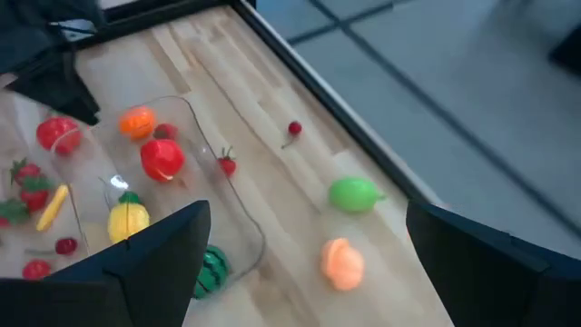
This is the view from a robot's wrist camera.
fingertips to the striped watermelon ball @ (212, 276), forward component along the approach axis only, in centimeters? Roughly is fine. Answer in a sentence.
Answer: Projected onto the approach axis, the distance from the fingertips to the striped watermelon ball @ (212, 276) comes to 17 cm.
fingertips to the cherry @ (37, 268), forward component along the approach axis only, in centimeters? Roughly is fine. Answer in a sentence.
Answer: Projected onto the approach axis, the distance from the fingertips to the cherry @ (37, 268) comes to 19 cm.
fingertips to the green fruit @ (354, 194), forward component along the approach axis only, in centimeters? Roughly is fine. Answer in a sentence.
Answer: Projected onto the approach axis, the distance from the fingertips to the green fruit @ (354, 194) comes to 27 cm.
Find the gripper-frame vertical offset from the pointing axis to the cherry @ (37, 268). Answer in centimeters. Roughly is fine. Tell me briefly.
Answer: Go 19 cm down.
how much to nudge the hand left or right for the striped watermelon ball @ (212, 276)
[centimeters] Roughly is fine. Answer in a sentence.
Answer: The side offset from the fingertips to the striped watermelon ball @ (212, 276) works out to 10 cm left.
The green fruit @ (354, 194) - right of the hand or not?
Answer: yes
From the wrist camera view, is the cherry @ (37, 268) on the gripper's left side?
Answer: yes
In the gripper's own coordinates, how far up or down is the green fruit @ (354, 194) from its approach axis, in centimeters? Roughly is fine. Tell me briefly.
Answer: Move the gripper 13 cm down.
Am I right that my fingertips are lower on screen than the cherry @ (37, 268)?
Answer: No.
